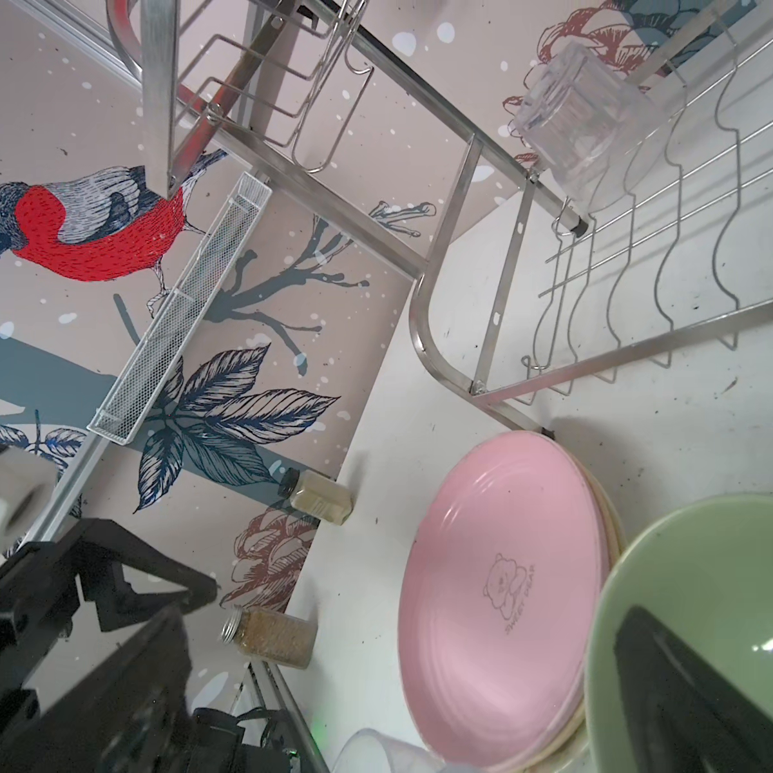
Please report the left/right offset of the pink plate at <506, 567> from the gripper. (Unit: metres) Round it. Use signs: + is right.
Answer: 0.08
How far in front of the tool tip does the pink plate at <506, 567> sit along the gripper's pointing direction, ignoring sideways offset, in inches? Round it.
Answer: 6
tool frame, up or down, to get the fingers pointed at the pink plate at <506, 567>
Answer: down
